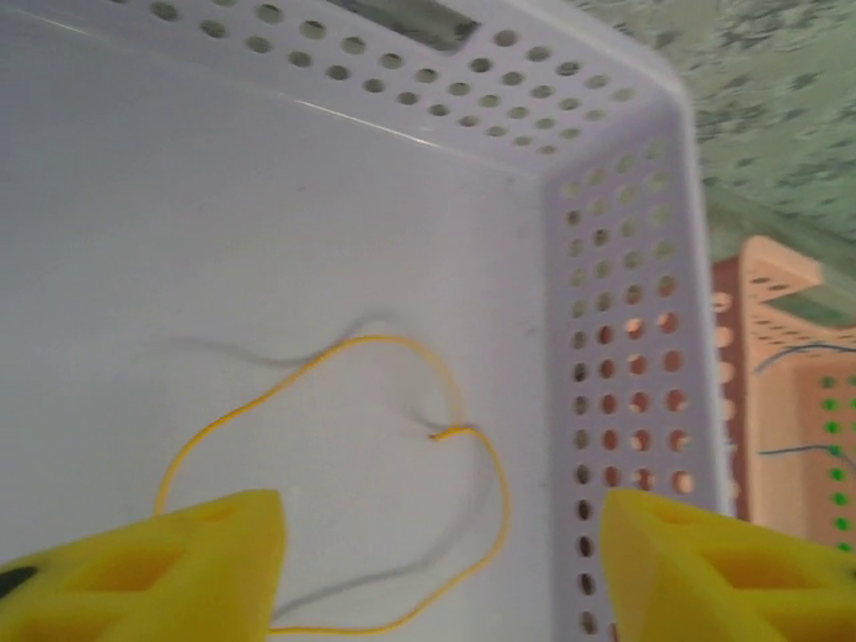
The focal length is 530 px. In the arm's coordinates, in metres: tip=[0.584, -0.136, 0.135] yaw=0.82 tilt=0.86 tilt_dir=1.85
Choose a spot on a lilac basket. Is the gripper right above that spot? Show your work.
Lilac basket: at (629, 335)
Where the gripper would land: (285, 491)
Gap right in the image ~ 0.127 m
Gap up in the image ~ 0.061 m
Image right, in the arm's axes = (cos(yaw), sin(yaw)) = (cos(0.82), sin(0.82)) = (0.682, 0.731)
Image up, in the arm's axes = (-sin(yaw), cos(yaw)) = (-0.731, 0.682)
Move = gap right * image right + gap up * image up = 0.127 * (0.682, 0.731) + 0.061 * (-0.731, 0.682) = (0.042, 0.134) m
Goal = tip + move = (0.584, -0.136) + (0.042, 0.134) = (0.626, -0.002) m
Length of the move = sqrt(0.042**2 + 0.134**2) = 0.140 m
Lined up (within 0.02 m)? 0.140 >= 0.02, so no
